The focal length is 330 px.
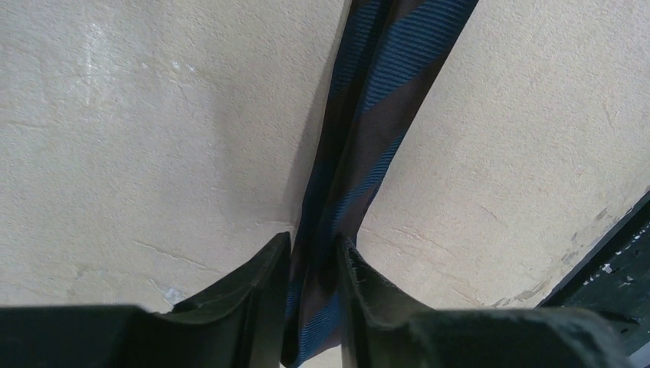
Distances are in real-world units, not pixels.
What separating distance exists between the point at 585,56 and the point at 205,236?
190 millimetres

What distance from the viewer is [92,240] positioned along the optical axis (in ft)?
0.490

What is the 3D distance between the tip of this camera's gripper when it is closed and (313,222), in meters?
0.008

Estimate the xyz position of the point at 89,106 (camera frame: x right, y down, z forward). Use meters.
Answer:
(-0.087, -0.029, 0.119)

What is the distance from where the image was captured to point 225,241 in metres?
0.163

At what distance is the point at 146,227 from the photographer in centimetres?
15.1

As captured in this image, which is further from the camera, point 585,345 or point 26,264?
point 26,264

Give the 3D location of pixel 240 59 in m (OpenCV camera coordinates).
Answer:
(-0.032, -0.046, 0.119)

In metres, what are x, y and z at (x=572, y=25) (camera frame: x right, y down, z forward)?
(0.099, -0.065, 0.133)

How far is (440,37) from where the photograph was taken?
0.115 meters

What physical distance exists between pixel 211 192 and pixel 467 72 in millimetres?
122

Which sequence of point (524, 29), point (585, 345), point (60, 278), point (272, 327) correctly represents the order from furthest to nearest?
point (60, 278) > point (524, 29) > point (272, 327) > point (585, 345)

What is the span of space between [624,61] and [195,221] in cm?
20.8

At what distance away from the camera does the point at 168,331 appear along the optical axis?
0.042 meters

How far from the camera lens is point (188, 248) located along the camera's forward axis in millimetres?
161

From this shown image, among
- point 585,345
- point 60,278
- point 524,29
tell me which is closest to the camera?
point 585,345

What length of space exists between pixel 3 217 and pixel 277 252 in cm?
11.9

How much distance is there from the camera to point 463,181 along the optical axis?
168 mm

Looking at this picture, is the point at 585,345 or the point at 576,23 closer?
the point at 585,345

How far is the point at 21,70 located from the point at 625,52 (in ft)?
0.778

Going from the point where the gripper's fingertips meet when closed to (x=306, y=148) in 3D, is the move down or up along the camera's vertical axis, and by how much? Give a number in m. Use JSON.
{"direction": "up", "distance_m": 0.040}

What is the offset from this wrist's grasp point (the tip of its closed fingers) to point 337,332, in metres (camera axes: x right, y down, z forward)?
(0.011, 0.050, 0.019)

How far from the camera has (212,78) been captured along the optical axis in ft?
0.398

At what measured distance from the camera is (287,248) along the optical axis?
0.475 ft

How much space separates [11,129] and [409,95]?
14.5 cm

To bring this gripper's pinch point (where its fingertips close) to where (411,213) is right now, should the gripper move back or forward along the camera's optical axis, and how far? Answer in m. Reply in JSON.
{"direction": "forward", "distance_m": 0.026}

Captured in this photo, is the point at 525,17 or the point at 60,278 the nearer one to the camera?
the point at 525,17
